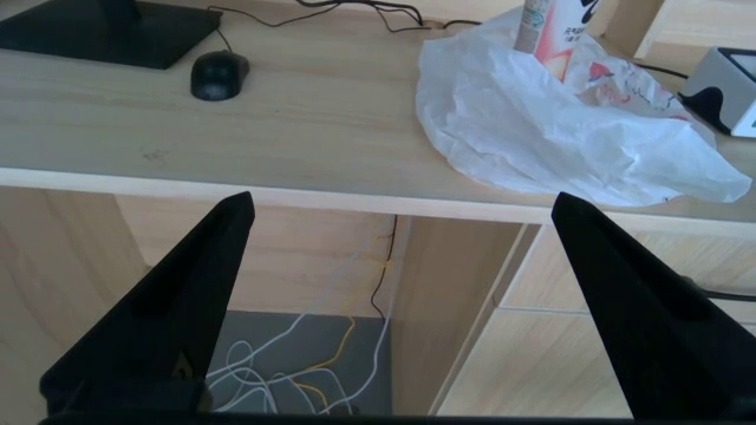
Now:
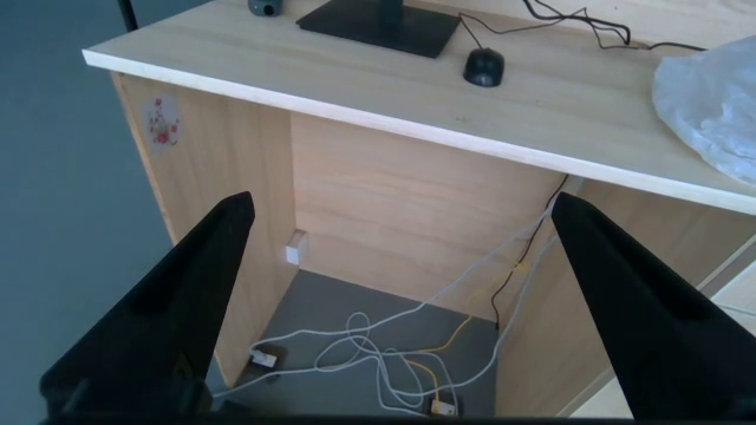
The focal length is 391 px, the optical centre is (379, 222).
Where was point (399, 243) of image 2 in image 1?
[263, 261]
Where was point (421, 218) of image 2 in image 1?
[276, 232]
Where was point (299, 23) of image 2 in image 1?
out of view
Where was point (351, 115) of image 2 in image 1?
out of view
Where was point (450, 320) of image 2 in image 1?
[336, 327]
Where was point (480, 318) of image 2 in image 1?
[367, 317]
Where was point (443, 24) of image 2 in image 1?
[196, 22]
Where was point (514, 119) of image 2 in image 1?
[220, 145]
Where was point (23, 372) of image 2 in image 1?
out of view
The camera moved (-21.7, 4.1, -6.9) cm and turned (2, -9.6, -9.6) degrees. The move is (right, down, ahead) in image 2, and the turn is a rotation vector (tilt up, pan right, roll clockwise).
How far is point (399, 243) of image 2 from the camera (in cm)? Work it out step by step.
Match in image 1: (263, 261)
Lens distortion: small
Without the rotation = (263, 261) rotated by (-2, 9.6, 9.6) degrees = (325, 259)
Parallax in x = 325 − 399 = -74 px
Pixels from centre = 325 − 379 = -54 px
Depth = (focal length × move right − pixels from centre × move ahead) / parallax = (391 × (-21.7) − (-54) × (-6.9)) / (-74) = (-8484.7 − 372.6) / (-74) = -8857.3 / (-74) = 119.7 cm
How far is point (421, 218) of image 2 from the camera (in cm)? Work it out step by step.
Match in image 1: (276, 232)
Lens distortion: small
Without the rotation = (276, 232) rotated by (-2, 9.6, 9.6) degrees = (342, 234)
Parallax in x = 342 − 421 = -79 px
Pixels from centre = 342 − 379 = -37 px
Depth = (focal length × move right − pixels from centre × move ahead) / parallax = (391 × (-21.7) − (-37) × (-6.9)) / (-79) = (-8484.7 − 255.3) / (-79) = -8740 / (-79) = 110.6 cm
